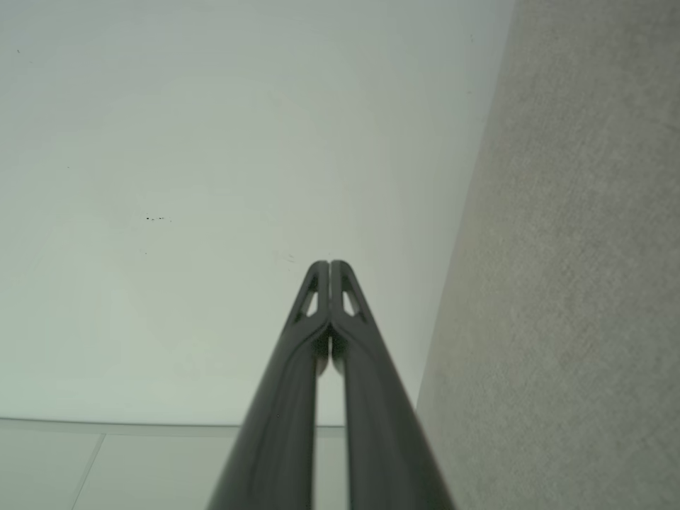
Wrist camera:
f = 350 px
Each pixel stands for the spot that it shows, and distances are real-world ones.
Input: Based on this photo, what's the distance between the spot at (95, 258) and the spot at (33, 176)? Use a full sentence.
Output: The actual distance between the spot at (95, 258) and the spot at (33, 176) is close to 173 mm.
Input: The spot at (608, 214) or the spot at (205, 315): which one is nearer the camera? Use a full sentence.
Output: From the camera's viewpoint, the closer of the spot at (608, 214) and the spot at (205, 315) is the spot at (608, 214).
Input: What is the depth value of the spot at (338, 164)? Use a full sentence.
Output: The picture puts the spot at (338, 164) at a depth of 571 mm.
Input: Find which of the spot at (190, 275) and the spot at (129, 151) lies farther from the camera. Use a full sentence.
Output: From the camera's viewpoint, the farther of the spot at (190, 275) and the spot at (129, 151) is the spot at (190, 275).
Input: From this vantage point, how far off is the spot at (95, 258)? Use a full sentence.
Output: In camera coordinates, the spot at (95, 258) has a depth of 633 mm.
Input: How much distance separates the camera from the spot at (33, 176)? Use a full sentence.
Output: The spot at (33, 176) lies at roughly 562 mm from the camera.
